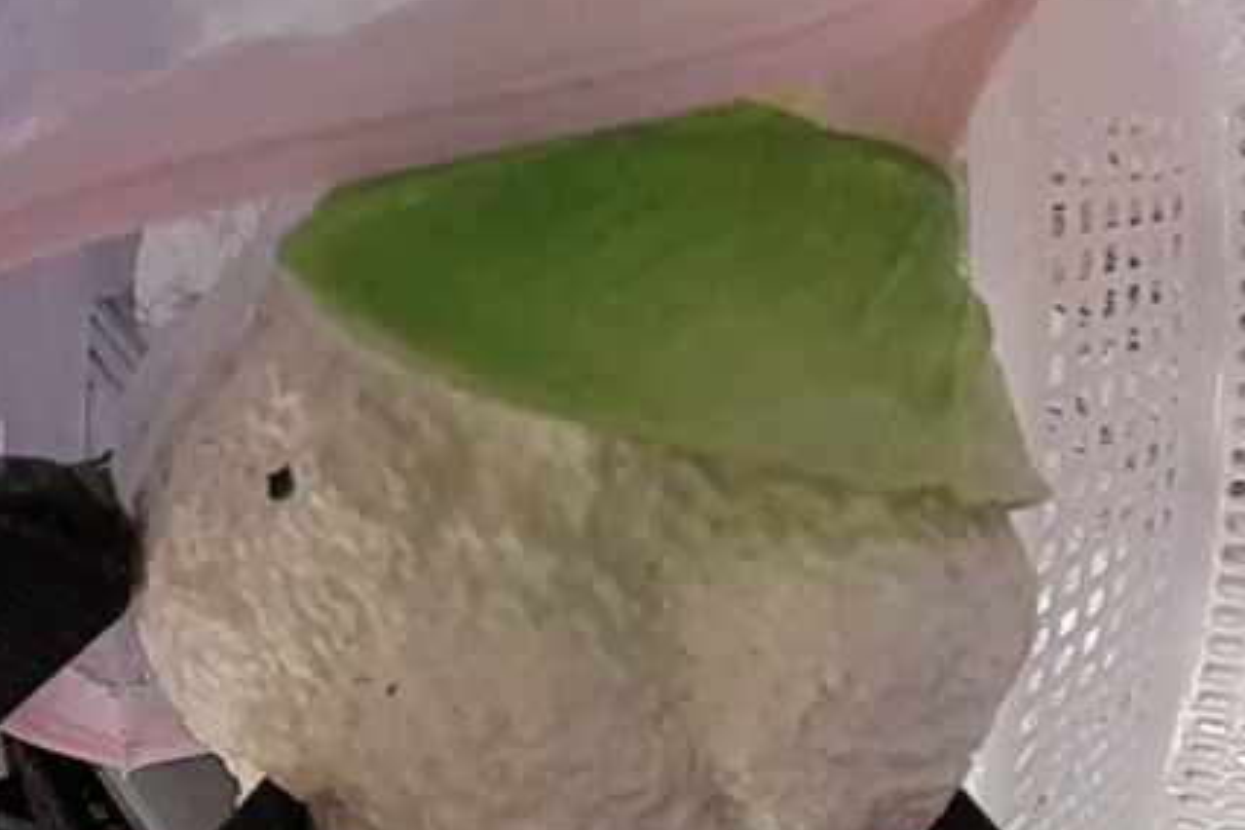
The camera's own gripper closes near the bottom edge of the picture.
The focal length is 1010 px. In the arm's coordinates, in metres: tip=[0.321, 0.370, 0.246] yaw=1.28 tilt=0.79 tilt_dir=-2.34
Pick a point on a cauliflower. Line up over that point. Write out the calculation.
Cauliflower: pixel (583, 553)
Where the gripper would land: (580, 806)
Offset right in the picture ≈ 0.012 m
Offset up in the picture ≈ 0.035 m
Picture right, in the arm's axes = (cos(yaw), sin(yaw)) = (cos(1.28), sin(1.28)) = (0.287, 0.958)
Picture up, in the arm's axes = (-sin(yaw), cos(yaw)) = (-0.958, 0.287)
Move = offset right × picture right + offset up × picture up = 0.012 × (0.287, 0.958) + 0.035 × (-0.958, 0.287) = (-0.030, 0.022) m
Goal = tip + move = (0.321, 0.370) + (-0.030, 0.022) = (0.291, 0.392) m
Length of the move = √((-0.030)² + 0.022²) = 0.037 m
Lined up already (within 0.02 m)? 0.037 ≥ 0.02, so no
